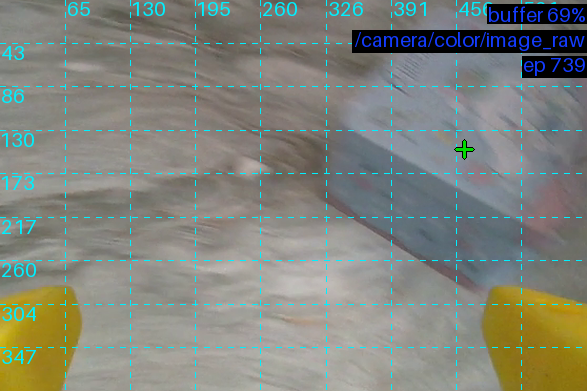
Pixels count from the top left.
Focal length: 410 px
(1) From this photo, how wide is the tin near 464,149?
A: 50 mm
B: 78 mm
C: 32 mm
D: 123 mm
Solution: D: 123 mm
